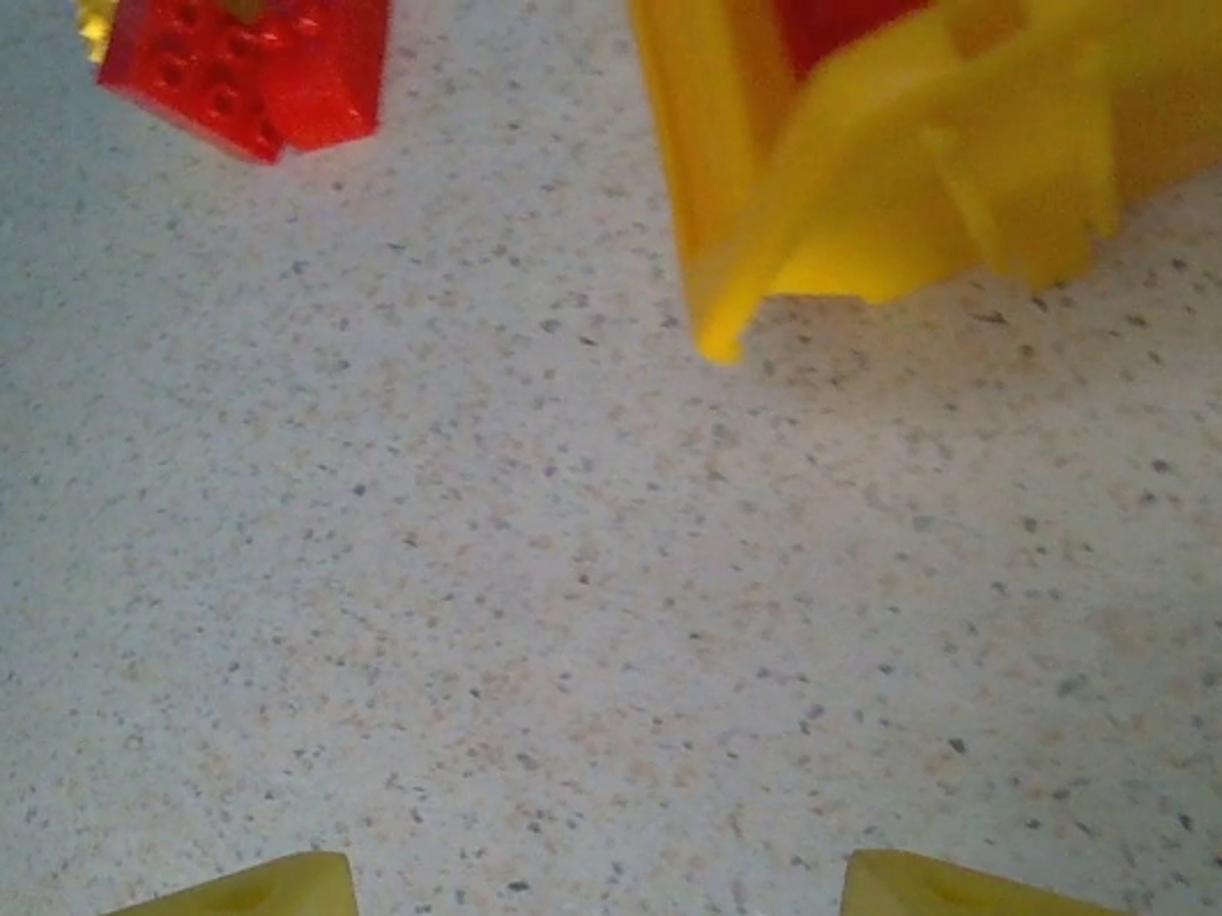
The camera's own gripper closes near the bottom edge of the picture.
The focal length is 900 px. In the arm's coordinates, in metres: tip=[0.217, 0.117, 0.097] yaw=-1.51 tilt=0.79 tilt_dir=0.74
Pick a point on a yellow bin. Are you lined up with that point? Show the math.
Yellow bin: at (880, 171)
Where the gripper would land if it went straight down: (851, 795)
Offset right in the image ≈ 0.026 m
Offset up in the image ≈ 0.084 m
Image right, in the arm's axes = (cos(yaw), sin(yaw)) = (cos(-1.51), sin(-1.51)) = (0.061, -0.998)
Image up, in the arm's axes = (-sin(yaw), cos(yaw)) = (0.998, 0.061)
Move = offset right × image right + offset up × image up = 0.026 × (0.061, -0.998) + 0.084 × (0.998, 0.061) = (0.085, -0.021) m
Goal = tip + move = (0.217, 0.117) + (0.085, -0.021) = (0.302, 0.096) m
Length of the move = √(0.085² + (-0.021)²) = 0.088 m
Lined up (within 0.02 m)? 0.088 ≥ 0.02, so no
